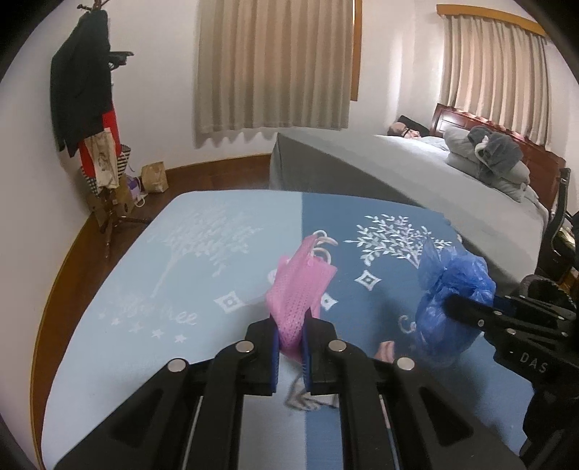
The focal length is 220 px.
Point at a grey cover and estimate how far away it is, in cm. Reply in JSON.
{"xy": [316, 160], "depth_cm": 114.7}
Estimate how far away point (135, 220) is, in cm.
119.0
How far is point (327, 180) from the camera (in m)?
1.10
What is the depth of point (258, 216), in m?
0.36
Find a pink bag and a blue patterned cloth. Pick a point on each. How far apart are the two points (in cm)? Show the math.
Pink bag: at (304, 276), depth ~ 11.9 cm
Blue patterned cloth: at (185, 293), depth ~ 22.9 cm
Gap across the image ~ 13.1 cm
Depth gap = 22.9 - 11.9 = 11.0 cm
Distance = sqrt(gap across the image**2 + depth gap**2) = sqrt(13.1**2 + 11.0**2) = 17.1 cm
